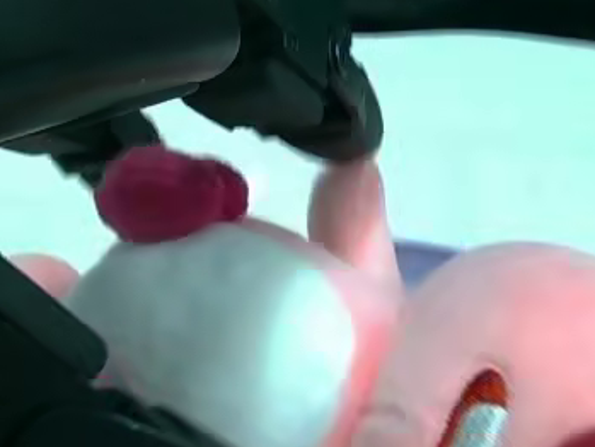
Judging by depth only, is point 391,69 nearer to the viewer than point 592,202? Write 1 for yes and 0 for no. Answer: 0
distance point 592,202 and point 89,244
Answer in centimeters. Tell me briefly. Answer: Point 592,202 and point 89,244 are 23.8 centimetres apart.
Estimate depth: point 432,137. Answer in centimeters. Tell me briefly. Answer: The depth at point 432,137 is 35.9 centimetres.
How far does the camera sit from point 583,31 (centimeters)? Tell me briefly. Answer: The photo places point 583,31 at a depth of 69.5 centimetres.
